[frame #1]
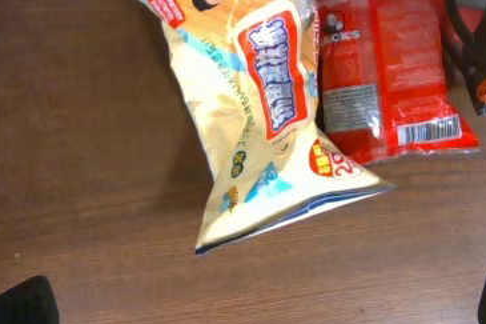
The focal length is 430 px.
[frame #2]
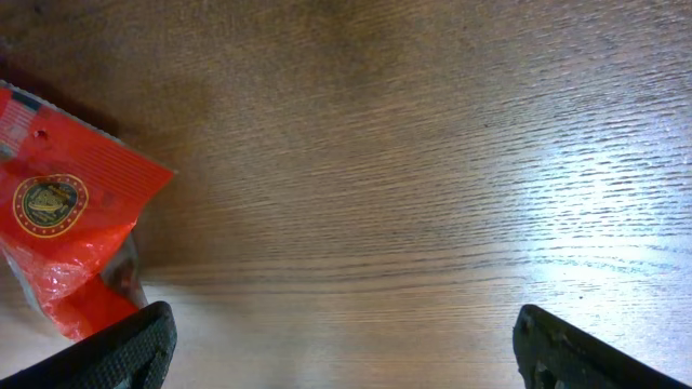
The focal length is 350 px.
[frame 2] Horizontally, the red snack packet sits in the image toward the left.
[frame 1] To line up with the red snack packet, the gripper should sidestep right.
